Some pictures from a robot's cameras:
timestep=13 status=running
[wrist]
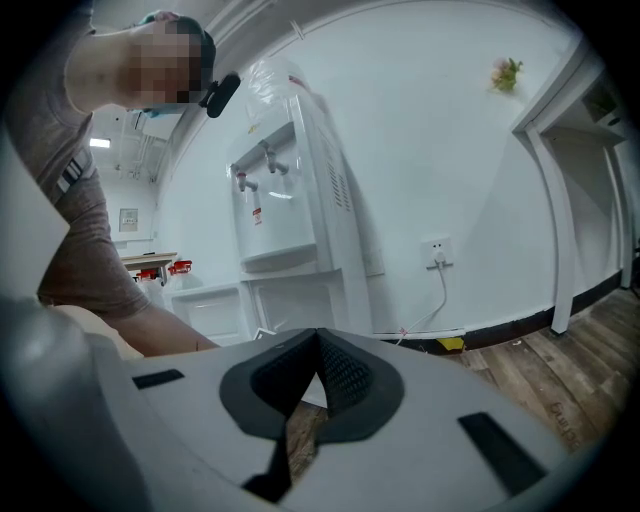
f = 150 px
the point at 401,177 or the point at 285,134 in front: point at 285,134
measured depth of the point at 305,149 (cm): 27.8
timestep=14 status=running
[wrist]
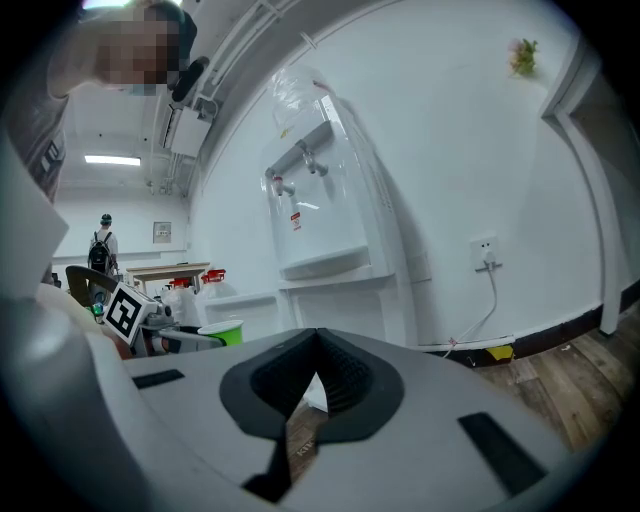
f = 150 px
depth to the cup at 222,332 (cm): 17.7
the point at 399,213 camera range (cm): 45.4
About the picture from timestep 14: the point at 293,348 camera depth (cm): 7.8
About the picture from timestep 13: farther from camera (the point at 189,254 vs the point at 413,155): point at 189,254
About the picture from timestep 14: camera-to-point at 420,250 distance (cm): 41.9
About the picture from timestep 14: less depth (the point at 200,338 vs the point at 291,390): point at 291,390
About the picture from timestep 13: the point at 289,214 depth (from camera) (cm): 33.5
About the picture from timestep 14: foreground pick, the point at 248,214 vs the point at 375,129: point at 375,129
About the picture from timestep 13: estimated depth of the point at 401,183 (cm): 43.9
